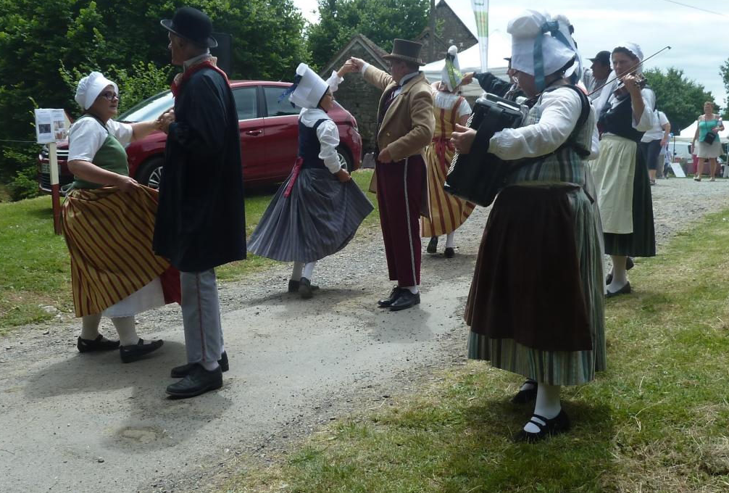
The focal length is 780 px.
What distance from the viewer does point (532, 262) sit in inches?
137

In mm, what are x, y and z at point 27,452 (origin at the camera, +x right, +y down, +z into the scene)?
(-1607, 979, 3696)

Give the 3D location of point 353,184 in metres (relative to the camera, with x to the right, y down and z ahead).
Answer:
(-0.10, -0.54, 6.77)

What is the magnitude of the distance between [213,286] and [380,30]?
45.0 metres

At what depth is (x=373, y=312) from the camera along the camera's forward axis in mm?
6191

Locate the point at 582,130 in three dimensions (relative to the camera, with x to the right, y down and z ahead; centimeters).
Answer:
(99, -53, 356)

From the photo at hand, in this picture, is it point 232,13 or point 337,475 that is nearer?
point 337,475

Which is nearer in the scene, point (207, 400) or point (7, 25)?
point (207, 400)

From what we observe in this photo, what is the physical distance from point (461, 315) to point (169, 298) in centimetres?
224

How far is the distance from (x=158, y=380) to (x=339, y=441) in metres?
1.45

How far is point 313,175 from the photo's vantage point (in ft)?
21.7

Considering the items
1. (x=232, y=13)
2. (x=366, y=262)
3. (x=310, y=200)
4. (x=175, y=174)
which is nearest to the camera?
(x=175, y=174)

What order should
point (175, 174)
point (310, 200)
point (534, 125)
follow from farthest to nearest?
point (310, 200), point (175, 174), point (534, 125)

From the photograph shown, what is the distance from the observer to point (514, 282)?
11.6 feet

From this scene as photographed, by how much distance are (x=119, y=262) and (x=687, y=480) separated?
3395 millimetres

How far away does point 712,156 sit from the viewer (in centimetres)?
1685

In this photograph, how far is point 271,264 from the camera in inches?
334

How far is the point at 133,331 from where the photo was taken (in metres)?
5.10

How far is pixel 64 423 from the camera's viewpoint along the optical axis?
402 centimetres

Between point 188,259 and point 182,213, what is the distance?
26 centimetres

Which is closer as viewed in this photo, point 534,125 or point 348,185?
point 534,125

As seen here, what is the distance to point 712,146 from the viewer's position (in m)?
16.7

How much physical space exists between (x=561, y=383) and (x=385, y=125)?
3147 mm
